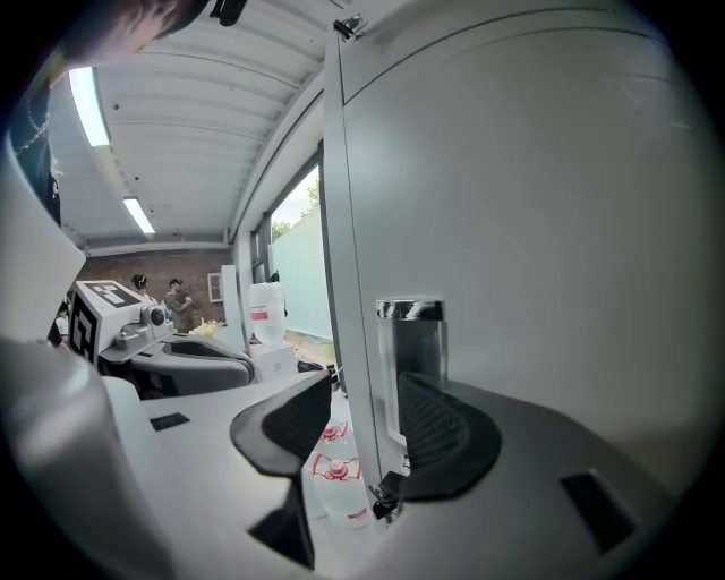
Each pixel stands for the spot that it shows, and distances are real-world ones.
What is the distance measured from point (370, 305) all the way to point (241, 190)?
10.282 ft

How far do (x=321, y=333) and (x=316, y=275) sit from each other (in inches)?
22.56

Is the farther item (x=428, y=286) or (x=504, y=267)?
(x=428, y=286)

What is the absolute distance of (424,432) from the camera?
0.232ft

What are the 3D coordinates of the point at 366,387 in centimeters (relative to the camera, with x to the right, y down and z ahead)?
(0.2, 7.9, 12.5)

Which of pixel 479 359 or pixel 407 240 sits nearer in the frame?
pixel 479 359

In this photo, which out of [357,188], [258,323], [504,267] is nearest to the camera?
[504,267]

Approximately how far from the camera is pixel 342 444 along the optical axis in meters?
0.710

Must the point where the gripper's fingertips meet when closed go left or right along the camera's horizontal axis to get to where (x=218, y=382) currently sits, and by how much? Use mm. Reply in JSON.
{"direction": "left", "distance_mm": 113}

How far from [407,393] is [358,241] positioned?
4.05 inches

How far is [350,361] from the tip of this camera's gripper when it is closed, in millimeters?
30

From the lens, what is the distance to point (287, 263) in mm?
2016

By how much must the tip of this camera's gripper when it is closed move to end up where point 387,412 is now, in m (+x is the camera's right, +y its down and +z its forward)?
(0.024, 0.037, 0.002)

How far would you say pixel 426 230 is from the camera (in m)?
0.084

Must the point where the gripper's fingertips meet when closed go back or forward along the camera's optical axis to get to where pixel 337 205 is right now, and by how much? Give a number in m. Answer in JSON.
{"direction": "forward", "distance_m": 0.025}

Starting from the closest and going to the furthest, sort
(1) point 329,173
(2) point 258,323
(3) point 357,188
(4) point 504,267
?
(4) point 504,267 → (3) point 357,188 → (1) point 329,173 → (2) point 258,323

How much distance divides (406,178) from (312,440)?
0.497ft

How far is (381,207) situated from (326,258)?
1.203 meters

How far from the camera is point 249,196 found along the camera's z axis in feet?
6.562

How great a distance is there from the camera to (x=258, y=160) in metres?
1.433

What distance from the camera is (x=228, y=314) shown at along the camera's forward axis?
2.677 metres

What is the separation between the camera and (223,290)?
263.2 cm

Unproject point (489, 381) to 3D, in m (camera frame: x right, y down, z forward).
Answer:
(0.060, 0.045, 0.066)

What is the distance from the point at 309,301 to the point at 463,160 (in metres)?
1.775

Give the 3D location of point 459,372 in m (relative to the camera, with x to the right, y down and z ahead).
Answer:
(0.059, 0.052, 0.092)

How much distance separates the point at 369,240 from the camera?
11.1 centimetres

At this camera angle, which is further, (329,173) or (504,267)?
(329,173)
